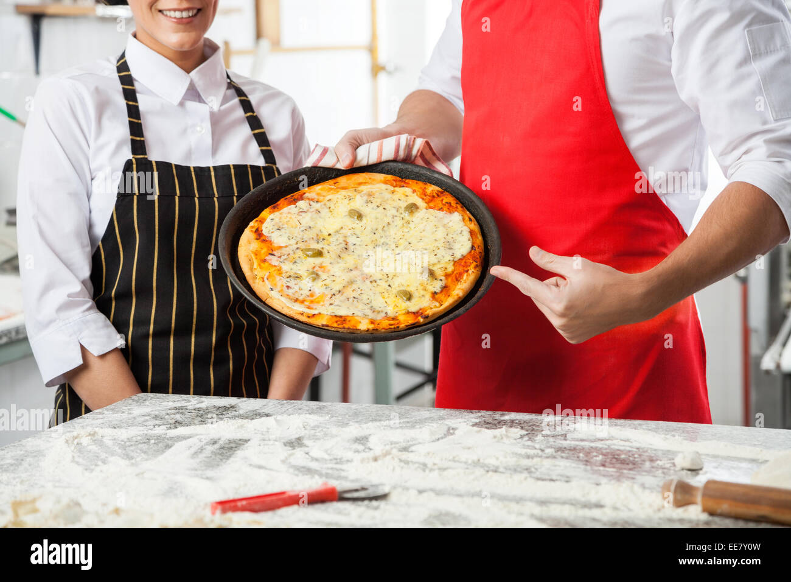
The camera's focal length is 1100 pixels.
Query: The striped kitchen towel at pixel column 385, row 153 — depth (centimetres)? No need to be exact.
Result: Its depth is about 153 cm.
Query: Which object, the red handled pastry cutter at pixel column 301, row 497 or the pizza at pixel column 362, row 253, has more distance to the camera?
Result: I think the pizza.
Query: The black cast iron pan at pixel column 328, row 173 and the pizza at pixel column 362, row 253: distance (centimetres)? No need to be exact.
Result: roughly 15 cm
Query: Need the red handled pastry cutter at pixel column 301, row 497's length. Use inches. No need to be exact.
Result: It's about 7 in long.
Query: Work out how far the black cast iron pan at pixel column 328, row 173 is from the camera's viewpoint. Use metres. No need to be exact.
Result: Looks like 1.57 m.
